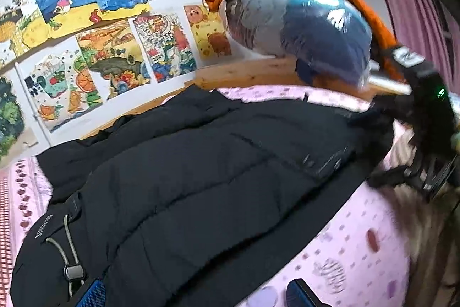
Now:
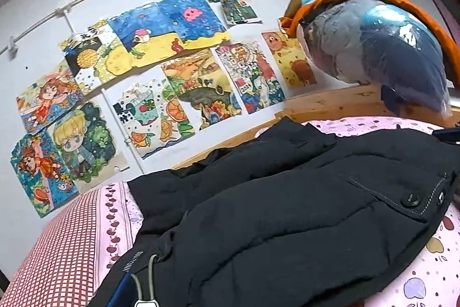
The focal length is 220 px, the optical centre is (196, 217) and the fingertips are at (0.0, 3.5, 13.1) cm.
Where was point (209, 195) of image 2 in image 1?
[112, 156]
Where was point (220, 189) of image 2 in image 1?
[122, 150]
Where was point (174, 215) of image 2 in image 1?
[81, 182]
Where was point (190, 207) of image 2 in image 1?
[94, 168]
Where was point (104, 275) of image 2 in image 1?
[19, 247]
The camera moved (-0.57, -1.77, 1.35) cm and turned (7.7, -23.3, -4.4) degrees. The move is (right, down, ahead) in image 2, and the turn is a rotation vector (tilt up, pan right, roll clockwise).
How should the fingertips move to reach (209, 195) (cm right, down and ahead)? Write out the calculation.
Same point in image 1: (112, 156)
Lens distortion: small
Without the rotation = (112, 156) rotated by (-7.7, 23.3, 4.4) degrees = (210, 188)
Disparity in y = 188 - 195 = -7 px, too small to triangulate
Depth ≈ 38.3 cm
Right of the camera = (x - centre x) * depth / focal length = (209 - 196) * 38.3 / 220 = 2.3 cm
Down from the camera = (y - centre y) * depth / focal length = (195 - 217) * 38.3 / 220 = -3.8 cm
From the fingertips = (right, down, depth) - fingertips = (2.3, -3.8, 38.3) - (0.0, 3.5, 13.1) = (2.3, -7.3, 25.2) cm
Between the fingers? no
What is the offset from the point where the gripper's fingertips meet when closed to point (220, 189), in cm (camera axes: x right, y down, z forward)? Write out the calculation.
Same point in image 1: (122, 150)
Lens distortion: small
Without the rotation = (122, 150) rotated by (-7.7, 23.3, 4.4) degrees = (219, 182)
Disparity in y = 182 - 189 = -7 px, too small to triangulate
Depth ≈ 37.9 cm
Right of the camera = (x - centre x) * depth / focal length = (220 - 196) * 37.9 / 220 = 4.1 cm
Down from the camera = (y - centre y) * depth / focal length = (189 - 217) * 37.9 / 220 = -4.8 cm
From the fingertips = (right, down, depth) - fingertips = (4.1, -4.8, 37.9) - (0.0, 3.5, 13.1) = (4.1, -8.3, 24.8) cm
Between the fingers? no
